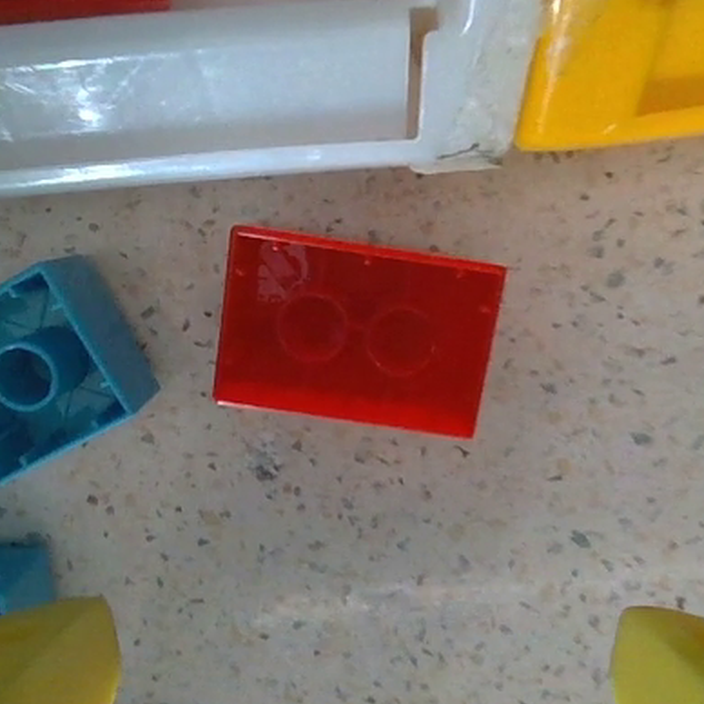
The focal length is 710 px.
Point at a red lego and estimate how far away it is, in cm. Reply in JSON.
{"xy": [358, 329], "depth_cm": 12.5}
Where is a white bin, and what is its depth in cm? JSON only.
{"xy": [102, 111], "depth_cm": 10.0}
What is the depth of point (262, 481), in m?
0.16
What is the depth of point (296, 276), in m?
0.12
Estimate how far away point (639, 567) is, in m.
0.16
